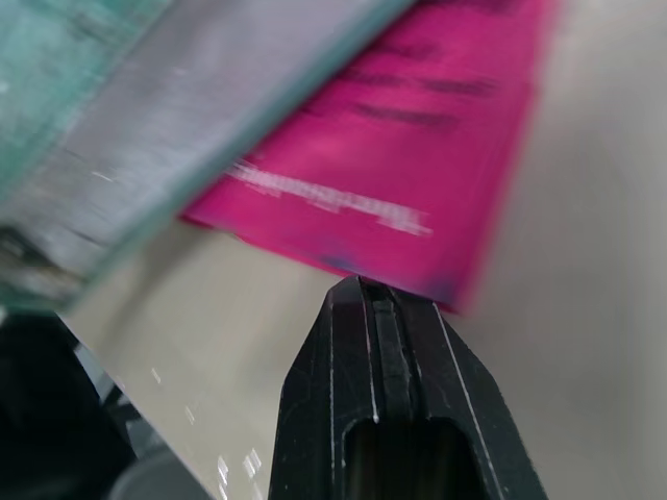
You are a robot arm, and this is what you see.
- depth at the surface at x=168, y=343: 0.13 meters.
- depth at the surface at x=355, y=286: 0.08 meters.
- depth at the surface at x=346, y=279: 0.08 meters.
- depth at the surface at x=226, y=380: 0.12 meters.
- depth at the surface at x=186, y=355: 0.13 meters.
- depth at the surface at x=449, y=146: 0.09 meters.
